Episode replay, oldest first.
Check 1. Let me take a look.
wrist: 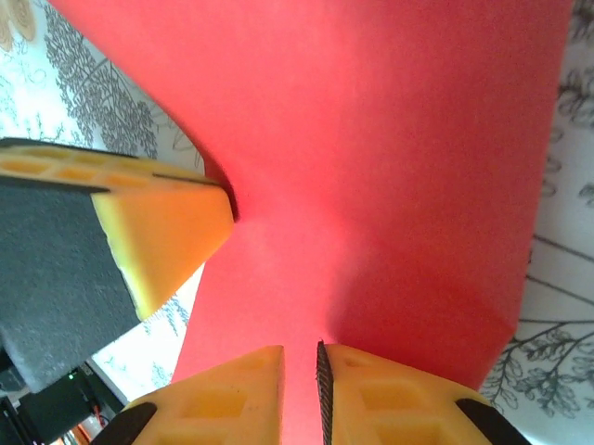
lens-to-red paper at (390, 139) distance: 3 inches
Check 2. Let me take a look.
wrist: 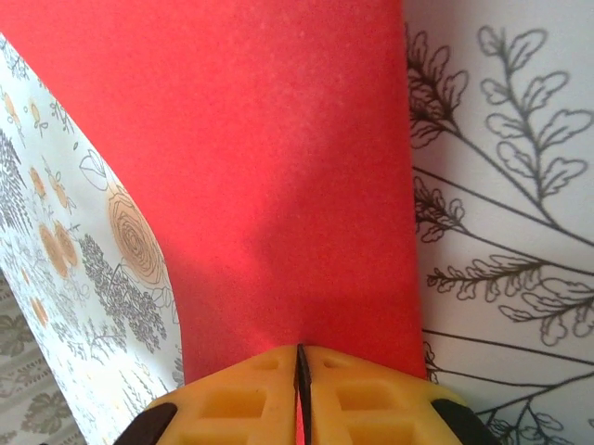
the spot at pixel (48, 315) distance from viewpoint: 14 inches
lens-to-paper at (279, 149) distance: 3 inches
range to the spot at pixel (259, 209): 3 inches
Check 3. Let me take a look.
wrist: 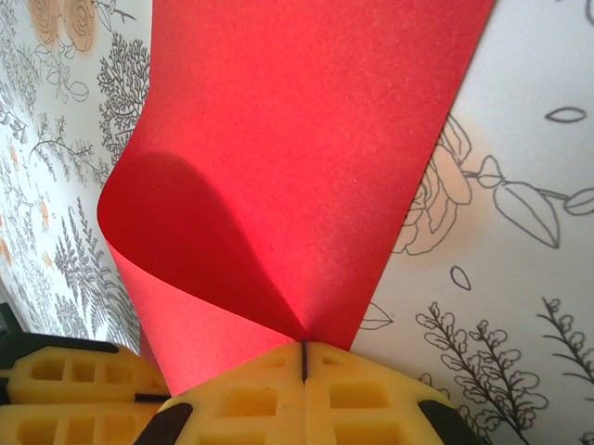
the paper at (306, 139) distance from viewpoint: 3 inches
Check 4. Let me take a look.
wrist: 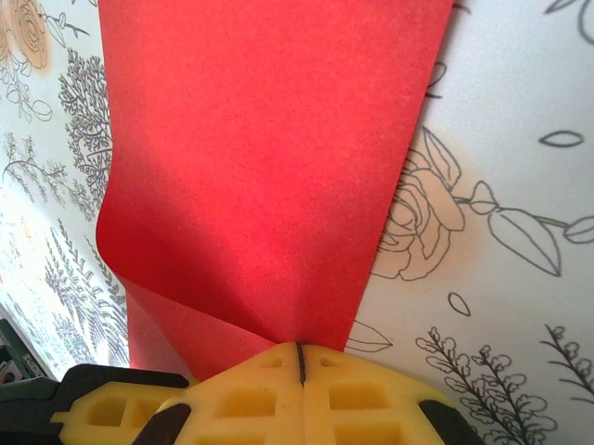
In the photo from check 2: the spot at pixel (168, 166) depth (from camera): 4 inches
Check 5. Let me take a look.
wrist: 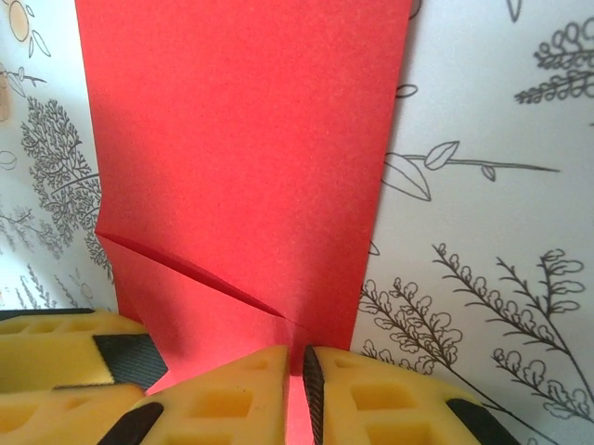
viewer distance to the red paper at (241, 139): 3 inches
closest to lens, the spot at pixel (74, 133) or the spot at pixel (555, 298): the spot at pixel (555, 298)
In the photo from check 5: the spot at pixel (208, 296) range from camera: 4 inches
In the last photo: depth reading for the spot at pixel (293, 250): 3 inches
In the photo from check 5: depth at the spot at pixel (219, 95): 3 inches
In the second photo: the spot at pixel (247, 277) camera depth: 4 inches
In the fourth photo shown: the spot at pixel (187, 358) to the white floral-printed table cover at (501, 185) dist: 5 inches
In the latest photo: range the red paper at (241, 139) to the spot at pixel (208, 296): 2 inches
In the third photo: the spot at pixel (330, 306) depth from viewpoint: 3 inches
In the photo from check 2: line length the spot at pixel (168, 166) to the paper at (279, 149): 2 inches
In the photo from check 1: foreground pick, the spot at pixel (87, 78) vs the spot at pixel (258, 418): the spot at pixel (258, 418)
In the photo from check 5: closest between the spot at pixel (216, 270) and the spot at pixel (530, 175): the spot at pixel (530, 175)
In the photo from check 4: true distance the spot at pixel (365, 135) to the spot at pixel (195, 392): 2 inches
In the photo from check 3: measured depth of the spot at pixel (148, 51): 4 inches
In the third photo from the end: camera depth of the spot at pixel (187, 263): 4 inches
